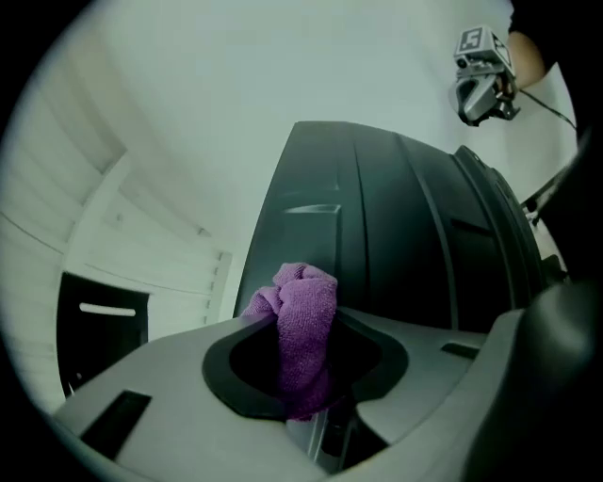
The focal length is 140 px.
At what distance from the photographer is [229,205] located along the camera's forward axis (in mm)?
926

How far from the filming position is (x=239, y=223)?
44.94 inches

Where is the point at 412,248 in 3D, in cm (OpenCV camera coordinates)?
(12.0, 0.9, 13.2)

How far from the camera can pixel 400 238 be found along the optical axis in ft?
0.453

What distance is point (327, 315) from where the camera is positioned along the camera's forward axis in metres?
0.077

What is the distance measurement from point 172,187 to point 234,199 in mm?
503

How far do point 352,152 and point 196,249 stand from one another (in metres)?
1.848

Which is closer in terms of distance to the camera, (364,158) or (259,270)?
(259,270)

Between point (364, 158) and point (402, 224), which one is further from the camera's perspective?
point (364, 158)

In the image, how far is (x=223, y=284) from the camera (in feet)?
6.259

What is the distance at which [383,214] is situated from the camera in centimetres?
15.3

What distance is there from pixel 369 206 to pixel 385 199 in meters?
0.029

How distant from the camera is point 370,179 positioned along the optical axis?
0.590ft

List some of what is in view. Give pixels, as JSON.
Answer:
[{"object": "wall", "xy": [311, 67]}]

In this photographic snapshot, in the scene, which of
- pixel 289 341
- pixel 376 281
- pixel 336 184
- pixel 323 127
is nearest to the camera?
pixel 289 341

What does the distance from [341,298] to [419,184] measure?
20.7 cm

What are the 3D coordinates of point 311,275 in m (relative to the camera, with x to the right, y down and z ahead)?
(0.007, 0.025, 0.098)

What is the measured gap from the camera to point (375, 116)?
35.6cm
